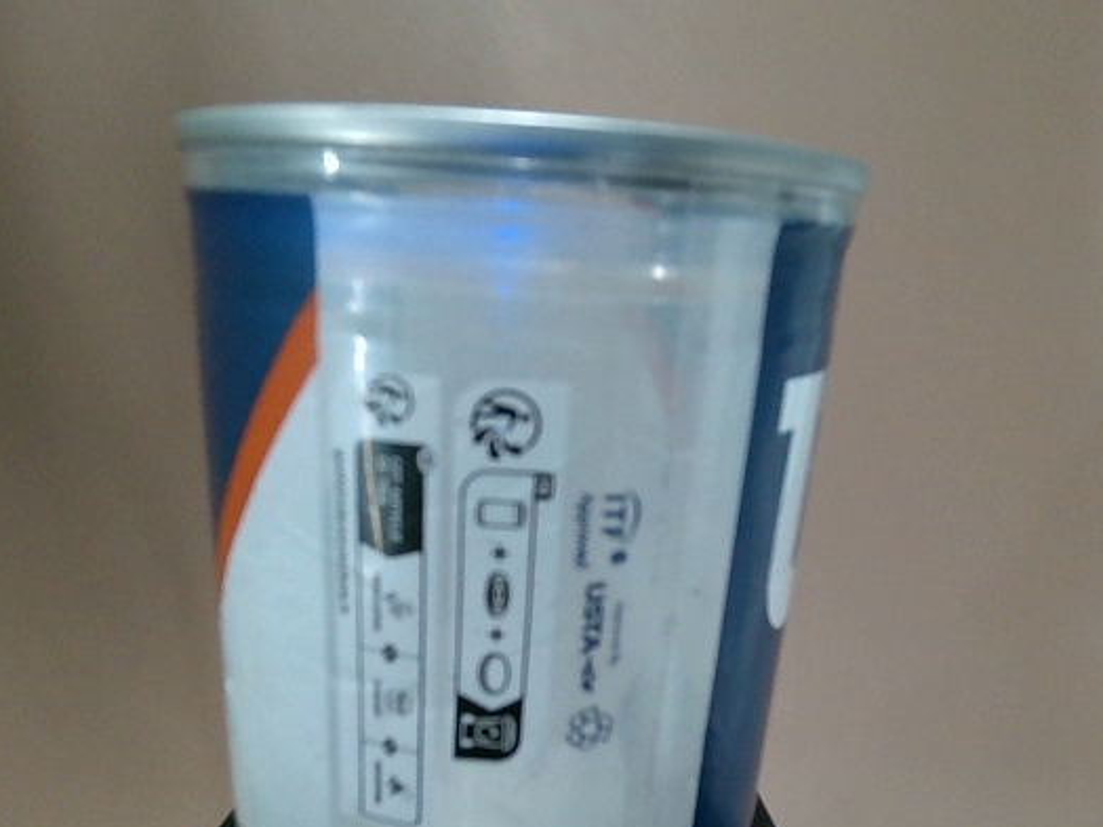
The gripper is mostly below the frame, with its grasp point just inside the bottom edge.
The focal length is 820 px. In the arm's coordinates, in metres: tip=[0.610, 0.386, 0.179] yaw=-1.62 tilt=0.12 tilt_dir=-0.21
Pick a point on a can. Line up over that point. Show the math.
Can: pixel (516, 346)
Spot straight below the gripper: (519, 650)
Offset right in the picture ≈ 0.006 m
Offset up in the picture ≈ 0.073 m
Picture right, in the arm's axes = (cos(yaw), sin(yaw)) = (cos(-1.62), sin(-1.62)) = (-0.049, -0.999)
Picture up, in the arm's axes = (-sin(yaw), cos(yaw)) = (0.999, -0.049)
Move = offset right * picture right + offset up * picture up = 0.006 * (-0.049, -0.999) + 0.073 * (0.999, -0.049) = (0.073, -0.010) m
Goal = tip + move = (0.610, 0.386) + (0.073, -0.010) = (0.683, 0.376) m
Length of the move = sqrt(0.073^2 + (-0.010)^2) = 0.074 m
Lined up before moving (within 0.02 m)? 0.074 >= 0.02, so no
